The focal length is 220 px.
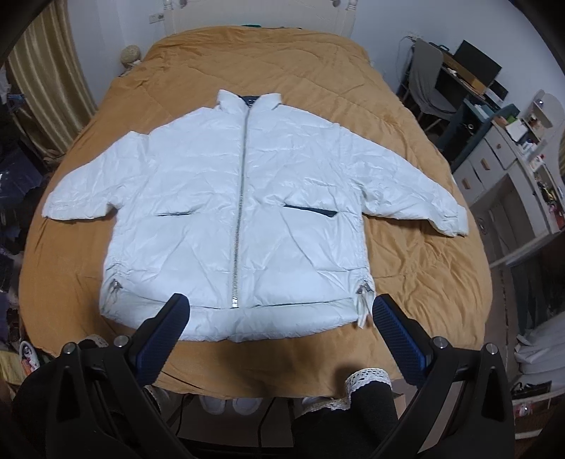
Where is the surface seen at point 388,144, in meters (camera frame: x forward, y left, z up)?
(0.615, -0.356, 0.296)

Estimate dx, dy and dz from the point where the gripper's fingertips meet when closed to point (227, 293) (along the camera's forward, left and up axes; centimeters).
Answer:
(22.7, 8.8, -6.1)

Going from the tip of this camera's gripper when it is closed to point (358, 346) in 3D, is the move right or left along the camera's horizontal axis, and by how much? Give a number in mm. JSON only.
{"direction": "right", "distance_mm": 140}

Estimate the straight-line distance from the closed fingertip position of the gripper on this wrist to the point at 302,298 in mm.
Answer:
237

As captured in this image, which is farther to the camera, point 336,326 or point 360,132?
point 360,132

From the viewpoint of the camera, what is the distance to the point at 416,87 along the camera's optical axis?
1201 millimetres

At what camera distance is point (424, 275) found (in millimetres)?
432

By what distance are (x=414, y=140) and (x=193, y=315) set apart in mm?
862

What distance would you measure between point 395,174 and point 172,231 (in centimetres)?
55.4

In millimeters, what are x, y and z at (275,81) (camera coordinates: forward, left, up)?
(781, 16, 664)

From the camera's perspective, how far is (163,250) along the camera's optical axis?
37.5cm

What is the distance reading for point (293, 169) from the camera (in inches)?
19.38

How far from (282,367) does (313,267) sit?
0.601 feet

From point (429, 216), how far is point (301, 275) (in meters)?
0.340

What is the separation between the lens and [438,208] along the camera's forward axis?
469mm

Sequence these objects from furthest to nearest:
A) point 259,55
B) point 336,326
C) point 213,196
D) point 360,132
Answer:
point 259,55
point 360,132
point 213,196
point 336,326

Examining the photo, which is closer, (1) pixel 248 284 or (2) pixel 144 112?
(1) pixel 248 284

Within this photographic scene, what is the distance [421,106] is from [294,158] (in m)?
1.603

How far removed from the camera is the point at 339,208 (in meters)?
0.452

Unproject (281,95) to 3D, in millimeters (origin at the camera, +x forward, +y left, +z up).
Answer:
(721, -7, 535)

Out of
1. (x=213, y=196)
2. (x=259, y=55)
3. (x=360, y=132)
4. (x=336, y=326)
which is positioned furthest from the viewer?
(x=259, y=55)

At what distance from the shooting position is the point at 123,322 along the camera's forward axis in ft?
0.966

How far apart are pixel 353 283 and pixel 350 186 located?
221 millimetres

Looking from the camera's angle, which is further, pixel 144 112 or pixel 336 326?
pixel 144 112

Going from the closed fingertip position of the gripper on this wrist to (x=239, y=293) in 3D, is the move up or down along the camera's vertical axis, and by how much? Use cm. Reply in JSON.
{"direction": "down", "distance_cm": 6.1}

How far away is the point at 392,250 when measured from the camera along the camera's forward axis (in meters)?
0.460

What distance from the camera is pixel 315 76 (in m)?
0.842
